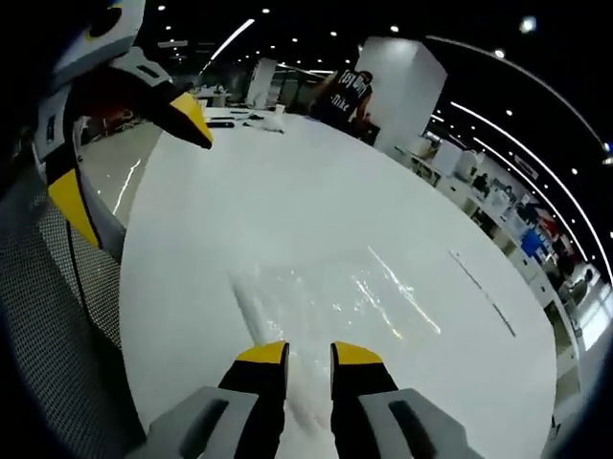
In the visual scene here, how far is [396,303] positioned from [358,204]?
242 mm

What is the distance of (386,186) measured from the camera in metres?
0.580

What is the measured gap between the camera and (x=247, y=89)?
3797mm

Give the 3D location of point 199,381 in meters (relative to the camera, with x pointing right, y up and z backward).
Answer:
(-0.085, -0.107, -0.115)

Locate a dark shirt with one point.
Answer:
(348, 95)

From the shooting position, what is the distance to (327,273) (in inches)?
9.54

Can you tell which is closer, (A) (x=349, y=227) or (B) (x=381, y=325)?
(B) (x=381, y=325)

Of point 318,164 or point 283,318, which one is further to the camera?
point 318,164

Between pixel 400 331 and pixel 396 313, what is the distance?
26mm

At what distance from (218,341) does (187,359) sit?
3.4 cm

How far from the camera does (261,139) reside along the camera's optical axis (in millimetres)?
612

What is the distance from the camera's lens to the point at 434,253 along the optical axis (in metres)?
0.361

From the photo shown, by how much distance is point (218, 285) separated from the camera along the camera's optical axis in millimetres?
187

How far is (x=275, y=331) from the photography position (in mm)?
170

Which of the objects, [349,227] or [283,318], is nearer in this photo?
[283,318]

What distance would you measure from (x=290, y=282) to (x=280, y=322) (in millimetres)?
51

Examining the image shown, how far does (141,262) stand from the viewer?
0.170 meters

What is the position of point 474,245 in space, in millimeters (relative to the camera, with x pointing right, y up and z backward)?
(557, -2, -504)
